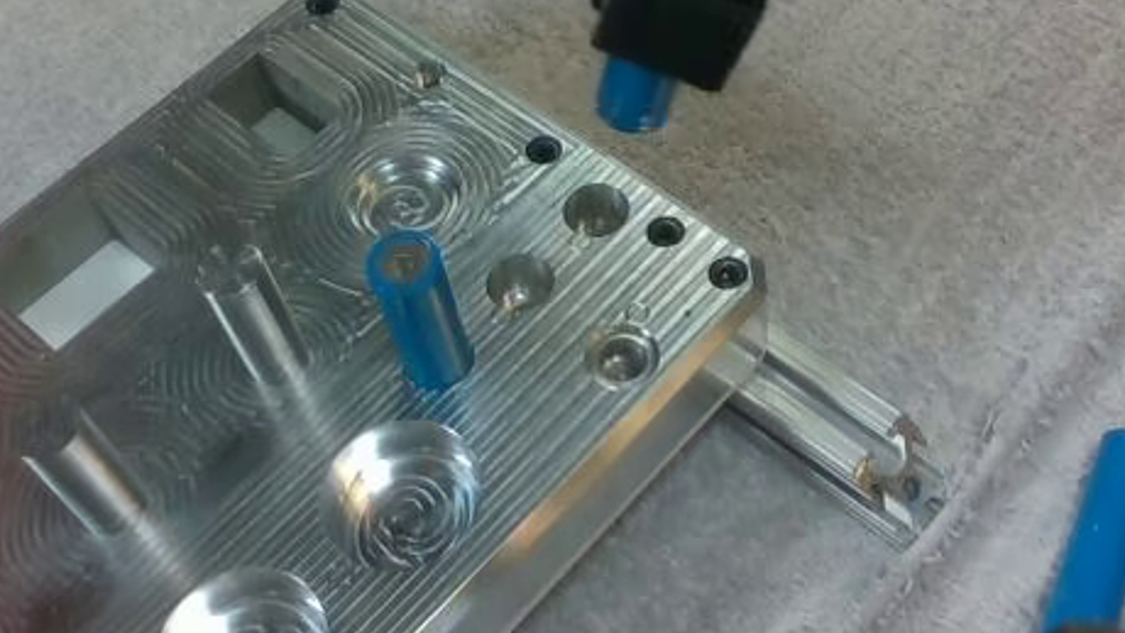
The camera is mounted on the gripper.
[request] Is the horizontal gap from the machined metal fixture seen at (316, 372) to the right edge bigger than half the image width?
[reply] yes
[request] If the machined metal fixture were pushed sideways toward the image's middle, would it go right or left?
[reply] right
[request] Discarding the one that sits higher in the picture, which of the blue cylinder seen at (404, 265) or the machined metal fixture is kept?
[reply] the machined metal fixture
